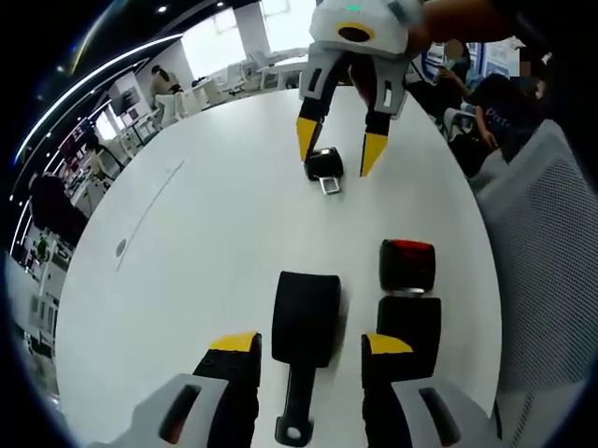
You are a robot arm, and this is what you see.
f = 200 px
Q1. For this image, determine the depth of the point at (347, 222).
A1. 217 mm.

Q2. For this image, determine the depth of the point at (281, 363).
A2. 149 mm.

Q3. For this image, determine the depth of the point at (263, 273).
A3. 198 mm.

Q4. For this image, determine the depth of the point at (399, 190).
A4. 233 mm.

